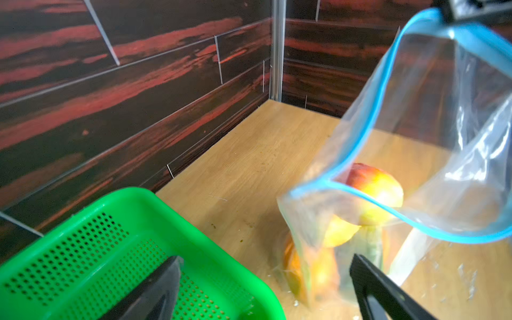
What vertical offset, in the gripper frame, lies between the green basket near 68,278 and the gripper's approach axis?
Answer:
0.196 m down
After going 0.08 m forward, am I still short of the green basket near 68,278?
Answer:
yep
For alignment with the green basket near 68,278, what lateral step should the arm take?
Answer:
0.310 m to the left
